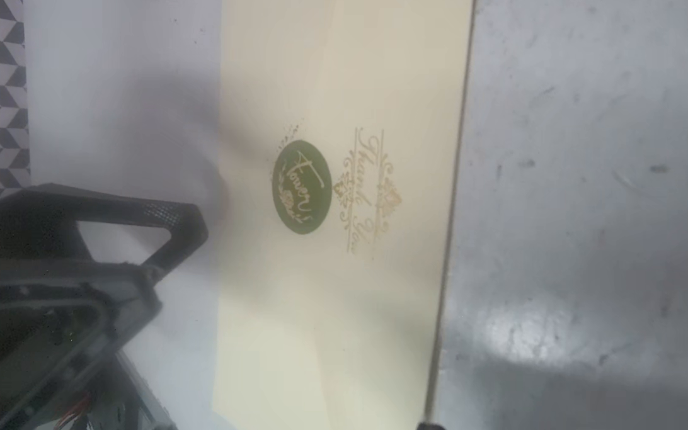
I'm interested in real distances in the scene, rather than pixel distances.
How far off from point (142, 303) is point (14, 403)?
0.158 feet

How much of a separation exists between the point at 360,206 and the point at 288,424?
0.09 metres

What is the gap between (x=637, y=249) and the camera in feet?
0.29

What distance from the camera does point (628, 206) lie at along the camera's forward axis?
0.289 ft

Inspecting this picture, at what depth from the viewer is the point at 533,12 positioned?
0.308ft

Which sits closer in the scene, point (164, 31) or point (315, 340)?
point (315, 340)

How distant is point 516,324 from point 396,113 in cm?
5.6

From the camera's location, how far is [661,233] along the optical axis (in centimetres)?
8.6

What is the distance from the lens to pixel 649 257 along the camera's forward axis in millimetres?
87

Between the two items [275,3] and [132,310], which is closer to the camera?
[132,310]

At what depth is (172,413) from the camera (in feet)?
0.75

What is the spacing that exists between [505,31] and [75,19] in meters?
0.32

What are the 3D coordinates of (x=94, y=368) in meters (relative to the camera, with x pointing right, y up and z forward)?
(-0.079, -0.046, 0.124)

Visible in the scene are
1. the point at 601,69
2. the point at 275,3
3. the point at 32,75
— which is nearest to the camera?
the point at 601,69

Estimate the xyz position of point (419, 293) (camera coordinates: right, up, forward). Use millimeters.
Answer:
(19, -19, 119)

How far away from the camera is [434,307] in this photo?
0.12 meters

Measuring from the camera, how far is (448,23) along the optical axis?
0.10 meters

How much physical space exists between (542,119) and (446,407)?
0.07 meters

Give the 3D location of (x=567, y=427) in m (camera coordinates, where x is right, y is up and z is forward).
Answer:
(0.046, -0.042, 0.099)

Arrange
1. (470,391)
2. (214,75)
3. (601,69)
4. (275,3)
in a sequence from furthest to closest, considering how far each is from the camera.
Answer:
(214,75), (275,3), (470,391), (601,69)

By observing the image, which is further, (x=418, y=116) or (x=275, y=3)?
(x=275, y=3)

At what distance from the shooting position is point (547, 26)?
93 mm

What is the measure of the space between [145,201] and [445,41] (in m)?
0.12
